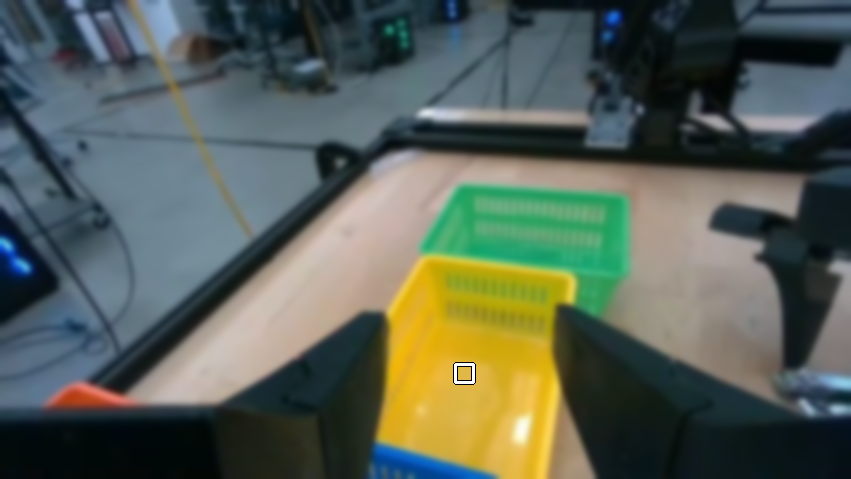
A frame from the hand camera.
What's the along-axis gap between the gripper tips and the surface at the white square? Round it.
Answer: 0.16 metres.
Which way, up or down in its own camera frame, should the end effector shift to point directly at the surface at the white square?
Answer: Down.
